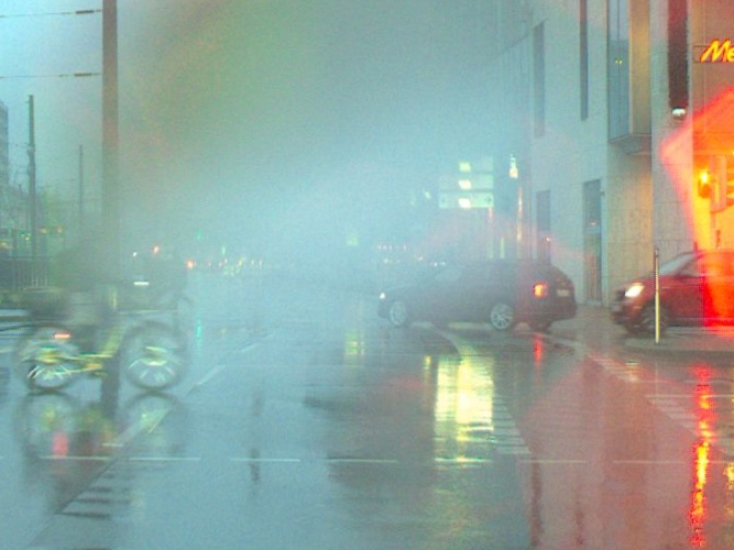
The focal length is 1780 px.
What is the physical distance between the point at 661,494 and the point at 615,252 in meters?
8.30

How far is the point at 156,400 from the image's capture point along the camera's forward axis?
741 inches

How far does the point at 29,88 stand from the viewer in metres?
39.1

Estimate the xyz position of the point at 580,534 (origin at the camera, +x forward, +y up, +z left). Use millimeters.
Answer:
(56035, -7758, -6685)

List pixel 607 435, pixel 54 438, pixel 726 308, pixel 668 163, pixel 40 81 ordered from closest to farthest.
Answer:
1. pixel 54 438
2. pixel 726 308
3. pixel 40 81
4. pixel 668 163
5. pixel 607 435

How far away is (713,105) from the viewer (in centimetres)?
4887

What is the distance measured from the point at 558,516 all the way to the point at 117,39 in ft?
69.8

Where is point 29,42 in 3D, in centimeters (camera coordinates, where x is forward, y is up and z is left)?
(3896, 488, 744)

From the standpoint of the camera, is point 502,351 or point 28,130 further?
point 502,351

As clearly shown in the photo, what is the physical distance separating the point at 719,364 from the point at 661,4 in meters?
22.5

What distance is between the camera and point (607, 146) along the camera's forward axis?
51386 mm

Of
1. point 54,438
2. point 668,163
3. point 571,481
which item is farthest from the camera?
point 571,481

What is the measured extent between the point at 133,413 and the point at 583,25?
125 feet

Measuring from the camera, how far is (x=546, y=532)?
2224 inches

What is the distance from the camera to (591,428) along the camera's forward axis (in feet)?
185

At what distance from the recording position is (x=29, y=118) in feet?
129

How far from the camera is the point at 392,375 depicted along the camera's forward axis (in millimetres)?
56966

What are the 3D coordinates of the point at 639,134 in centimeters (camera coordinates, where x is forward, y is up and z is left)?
(4887, 367, -747)

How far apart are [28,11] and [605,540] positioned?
86.4ft

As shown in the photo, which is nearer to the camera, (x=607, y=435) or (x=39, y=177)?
(x=39, y=177)

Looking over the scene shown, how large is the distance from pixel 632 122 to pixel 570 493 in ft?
42.9

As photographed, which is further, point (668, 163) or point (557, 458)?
point (557, 458)

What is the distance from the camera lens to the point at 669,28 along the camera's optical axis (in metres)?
45.4
